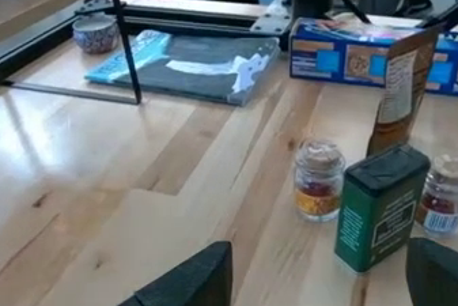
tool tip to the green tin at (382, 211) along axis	0.171 m
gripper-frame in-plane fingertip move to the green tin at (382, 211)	Right by 0.060 m and down by 0.062 m
